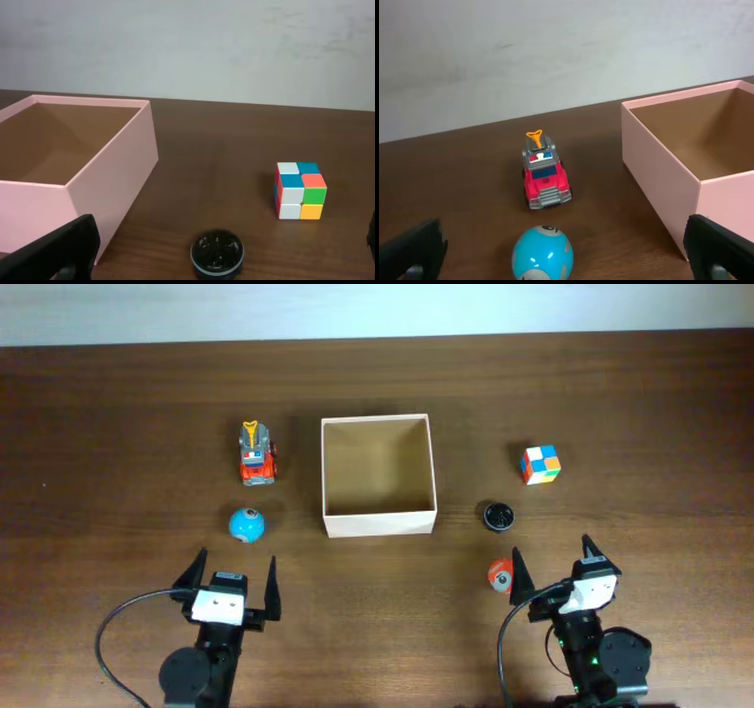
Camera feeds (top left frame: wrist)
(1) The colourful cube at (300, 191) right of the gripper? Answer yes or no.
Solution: yes
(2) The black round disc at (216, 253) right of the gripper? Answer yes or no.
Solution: no
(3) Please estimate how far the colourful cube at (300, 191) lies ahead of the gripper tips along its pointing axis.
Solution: approximately 0.172 m
